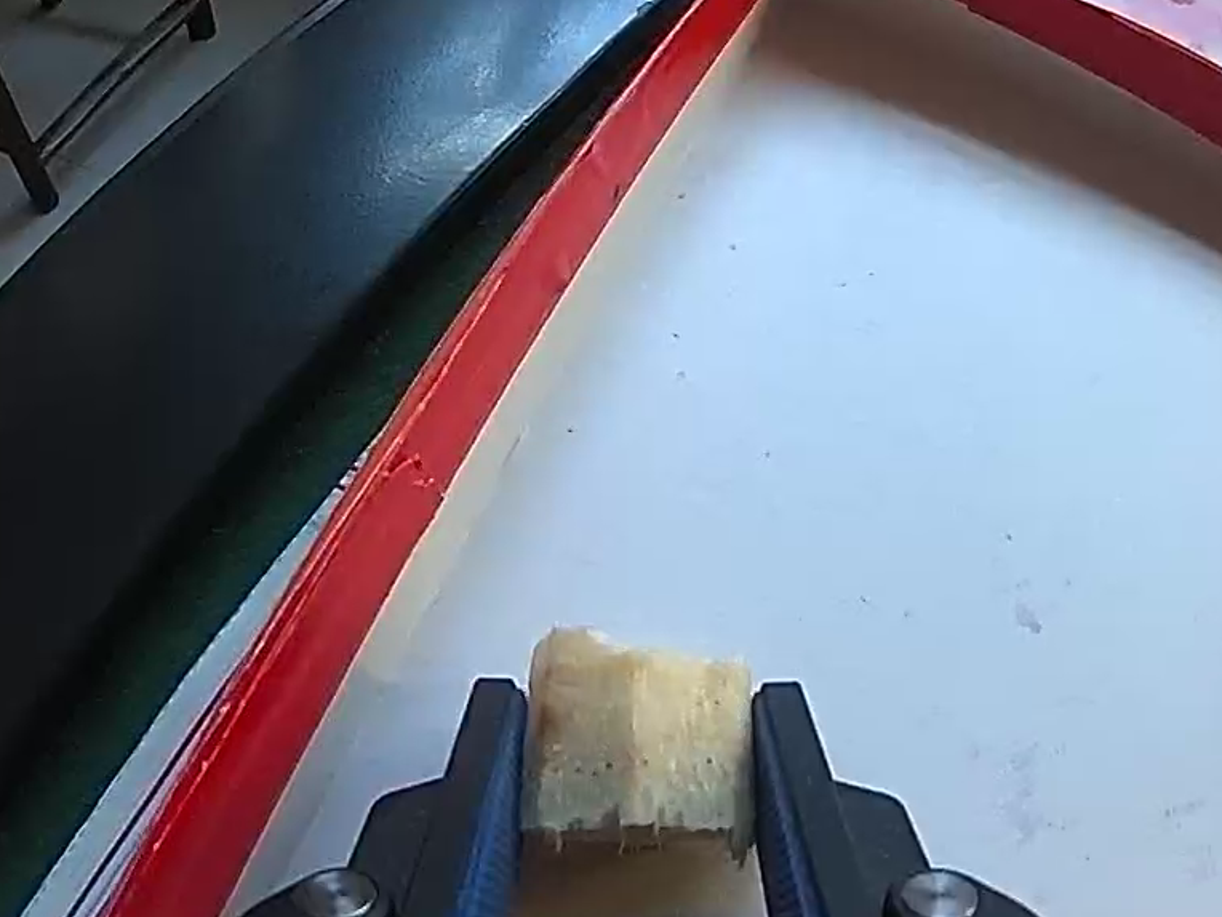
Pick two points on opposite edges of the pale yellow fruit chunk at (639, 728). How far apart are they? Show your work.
True size: about 2.2 cm
Edges: (627, 836), (649, 647)
Size in pixels = sqrt((649 - 627)^2 + (836 - 647)^2) = 190 px
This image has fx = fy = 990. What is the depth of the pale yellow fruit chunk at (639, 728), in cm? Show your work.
Distance = focal length * true size / size in pixels = 990 * 2.2 / 190 = 11.5 cm
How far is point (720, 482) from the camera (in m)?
0.149
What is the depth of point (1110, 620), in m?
0.144
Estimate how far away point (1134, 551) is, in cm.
15.1
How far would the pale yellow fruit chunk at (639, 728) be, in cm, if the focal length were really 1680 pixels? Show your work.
Distance = focal length * true size / size in pixels = 1680 * 2.2 / 190 = 19.5 cm
